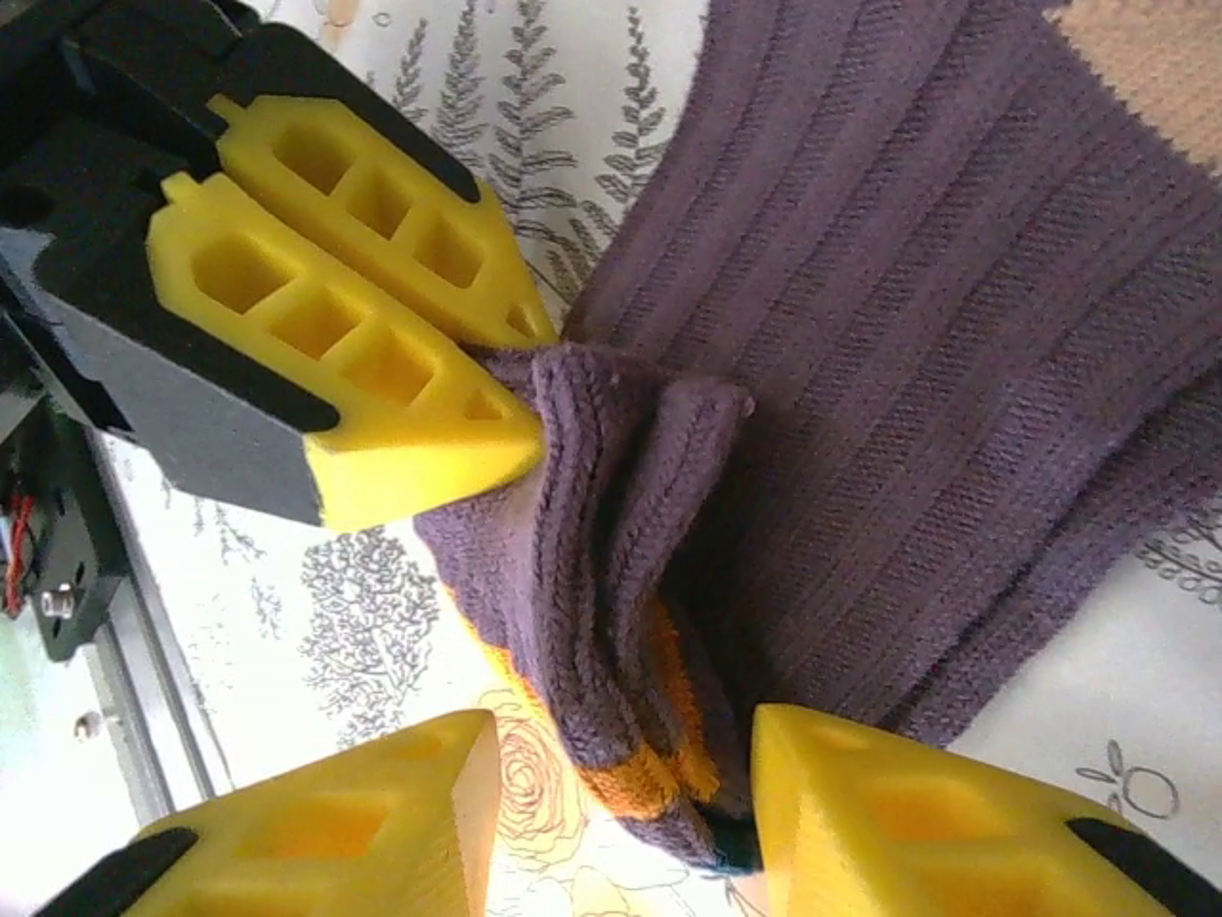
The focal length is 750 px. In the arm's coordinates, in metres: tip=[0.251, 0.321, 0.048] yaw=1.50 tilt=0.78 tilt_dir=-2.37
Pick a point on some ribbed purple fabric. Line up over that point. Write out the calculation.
Ribbed purple fabric: pixel (905, 228)
Where the gripper would land: (661, 725)
Offset right in the image ≈ 0.027 m
Offset up in the image ≈ 0.069 m
Image right, in the arm's axes = (cos(yaw), sin(yaw)) = (cos(1.50), sin(1.50)) = (0.071, 0.997)
Image up, in the arm's axes = (-sin(yaw), cos(yaw)) = (-0.997, 0.071)
Move = offset right × image right + offset up × image up = 0.027 × (0.071, 0.997) + 0.069 × (-0.997, 0.071) = (-0.067, 0.032) m
Target = tip + move = (0.251, 0.321) + (-0.067, 0.032) = (0.184, 0.353) m
Length of the move = √((-0.067)² + 0.032²) = 0.074 m
Lined up to begin with (within 0.02 m)? 0.074 ≥ 0.02, so no
